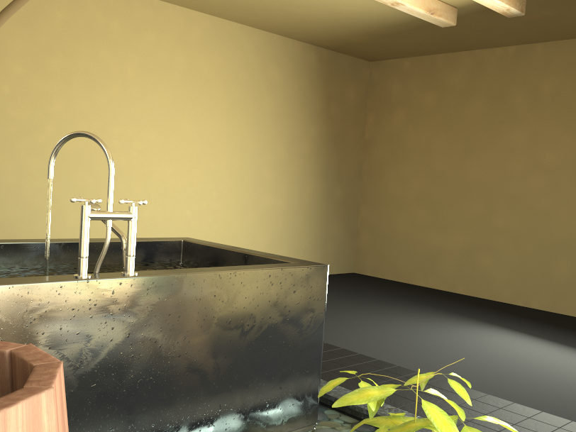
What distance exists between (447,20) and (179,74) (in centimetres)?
250

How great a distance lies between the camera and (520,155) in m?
6.41

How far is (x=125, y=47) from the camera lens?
18.4ft

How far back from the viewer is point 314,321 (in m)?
2.66

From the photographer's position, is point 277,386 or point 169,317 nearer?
point 169,317

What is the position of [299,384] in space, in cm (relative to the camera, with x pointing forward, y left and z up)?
(263, -5, -71)

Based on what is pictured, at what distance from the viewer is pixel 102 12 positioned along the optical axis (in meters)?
5.44

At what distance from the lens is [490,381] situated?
368 centimetres

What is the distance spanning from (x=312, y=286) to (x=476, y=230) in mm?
4559

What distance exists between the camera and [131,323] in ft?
6.77

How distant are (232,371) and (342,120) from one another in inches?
221

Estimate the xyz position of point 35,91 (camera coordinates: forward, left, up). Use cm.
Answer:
(511, 203, 100)

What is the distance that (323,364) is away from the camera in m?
3.81

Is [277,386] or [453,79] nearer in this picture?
[277,386]

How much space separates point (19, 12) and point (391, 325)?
3834 mm

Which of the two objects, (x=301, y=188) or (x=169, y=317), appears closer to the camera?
(x=169, y=317)

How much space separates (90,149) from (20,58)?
2.95 ft

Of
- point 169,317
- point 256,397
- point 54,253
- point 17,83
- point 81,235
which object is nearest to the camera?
point 81,235

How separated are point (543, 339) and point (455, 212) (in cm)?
229

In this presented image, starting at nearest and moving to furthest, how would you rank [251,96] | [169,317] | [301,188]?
1. [169,317]
2. [251,96]
3. [301,188]

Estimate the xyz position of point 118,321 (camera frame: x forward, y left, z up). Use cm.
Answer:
(203, 54, -34)

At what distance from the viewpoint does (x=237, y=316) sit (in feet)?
7.78

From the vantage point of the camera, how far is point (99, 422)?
2013 millimetres
